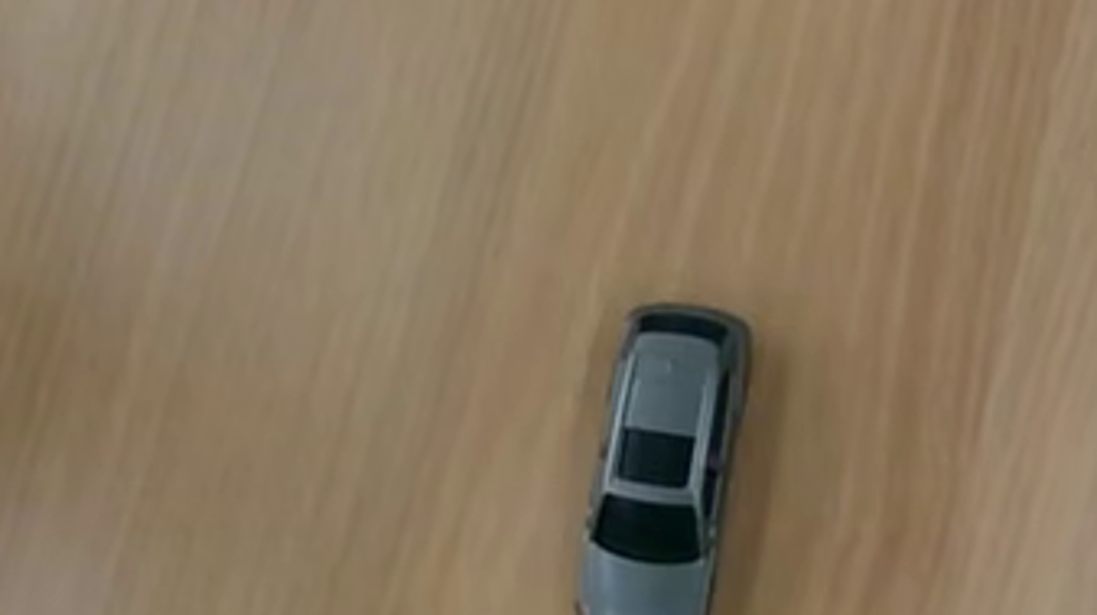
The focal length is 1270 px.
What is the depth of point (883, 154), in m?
0.270
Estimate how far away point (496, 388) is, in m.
0.266
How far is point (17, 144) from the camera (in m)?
0.274
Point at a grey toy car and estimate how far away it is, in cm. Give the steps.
Pixel: (675, 395)
Opposite edges: (601, 467), (723, 487)
Span in the image = sqrt((723 - 601)**2 + (487 - 467)**2) = 124 px
Physical span ~ 2.4 cm
Depth = focal length * physical span / span in the image = 1270 * 2.4 / 124 = 24.6 cm
